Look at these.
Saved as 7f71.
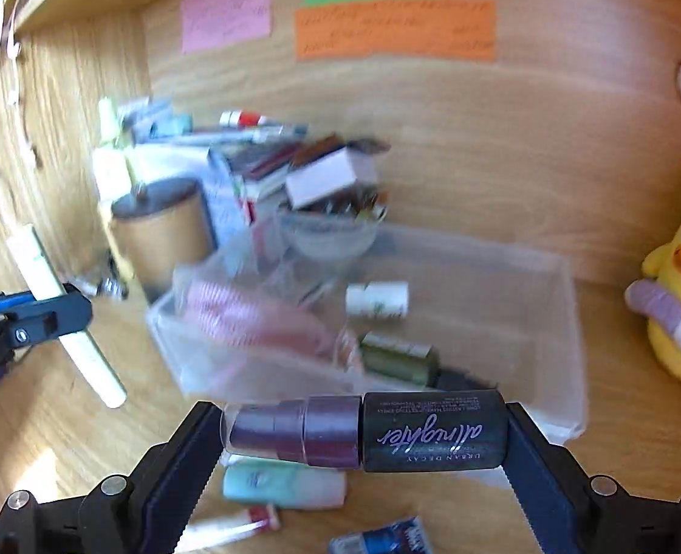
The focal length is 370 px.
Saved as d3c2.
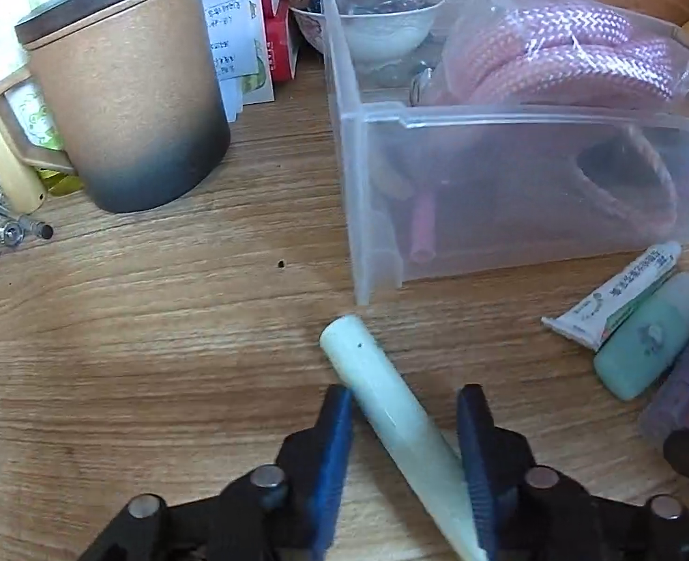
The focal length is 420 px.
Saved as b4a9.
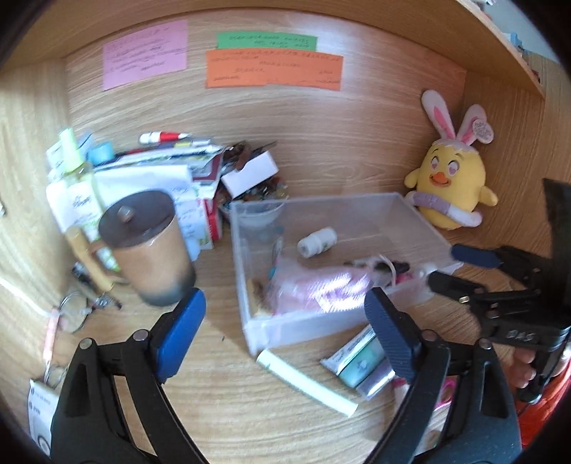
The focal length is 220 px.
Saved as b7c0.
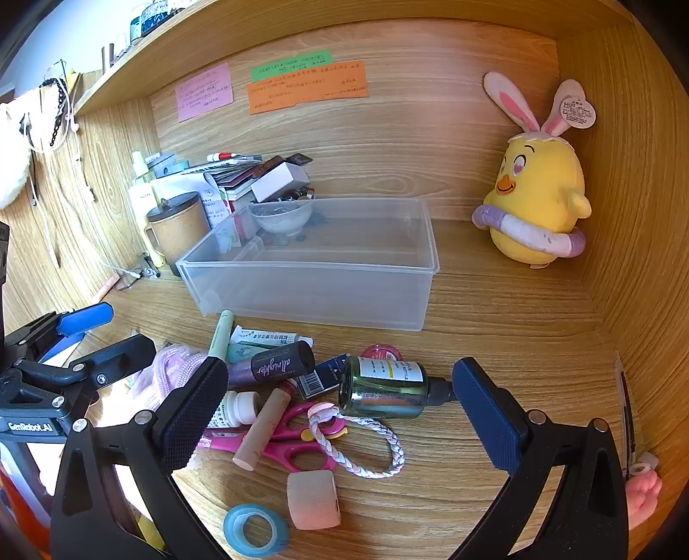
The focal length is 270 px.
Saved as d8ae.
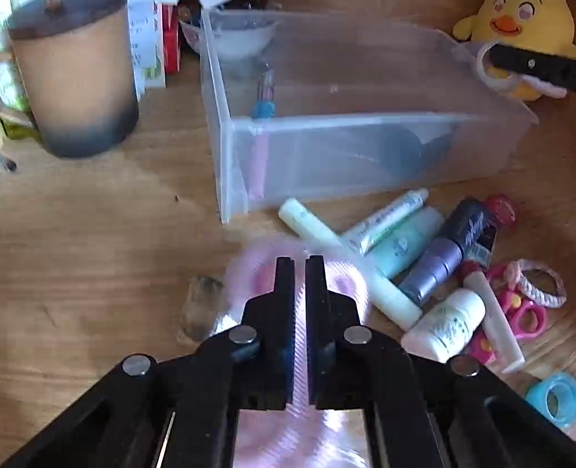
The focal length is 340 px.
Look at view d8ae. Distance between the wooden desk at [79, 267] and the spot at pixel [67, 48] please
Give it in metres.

0.130 m.

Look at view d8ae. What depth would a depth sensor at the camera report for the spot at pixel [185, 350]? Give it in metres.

0.166 m.

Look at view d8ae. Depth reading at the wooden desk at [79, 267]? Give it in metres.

0.180 m.

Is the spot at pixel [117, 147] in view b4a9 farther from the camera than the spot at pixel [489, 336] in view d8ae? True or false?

True.

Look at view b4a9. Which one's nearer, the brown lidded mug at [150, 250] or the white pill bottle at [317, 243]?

The brown lidded mug.

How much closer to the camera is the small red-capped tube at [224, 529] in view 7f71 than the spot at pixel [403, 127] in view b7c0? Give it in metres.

0.189 m.

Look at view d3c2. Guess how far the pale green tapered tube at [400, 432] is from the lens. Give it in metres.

0.110 m.

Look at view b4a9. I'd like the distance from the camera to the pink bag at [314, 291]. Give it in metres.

0.143 m.

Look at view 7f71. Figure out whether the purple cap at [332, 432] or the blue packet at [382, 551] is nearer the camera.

The purple cap.

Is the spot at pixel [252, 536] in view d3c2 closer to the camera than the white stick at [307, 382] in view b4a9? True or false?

True.

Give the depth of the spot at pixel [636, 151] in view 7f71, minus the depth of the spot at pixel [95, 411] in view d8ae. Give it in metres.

0.198 m.

